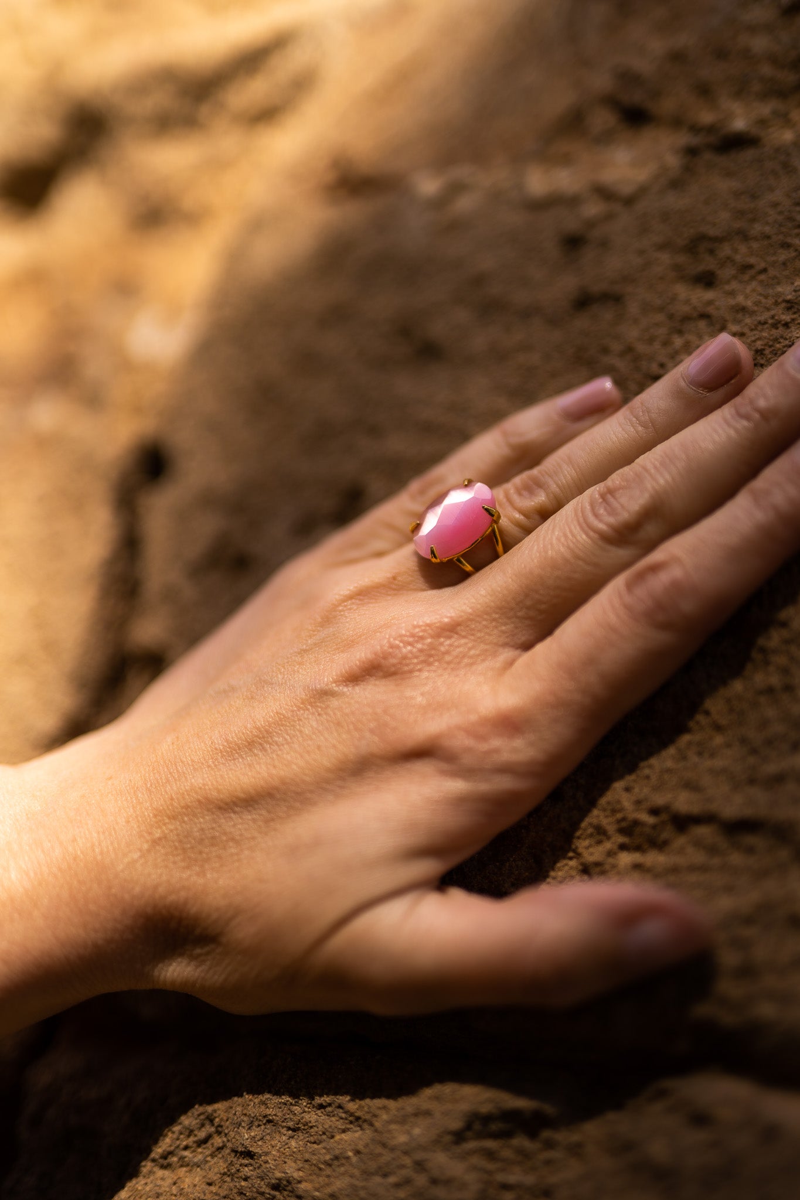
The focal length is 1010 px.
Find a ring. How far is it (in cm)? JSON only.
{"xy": [457, 525], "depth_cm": 17.3}
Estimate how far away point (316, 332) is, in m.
0.244
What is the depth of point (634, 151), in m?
0.210
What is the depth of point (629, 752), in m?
0.153
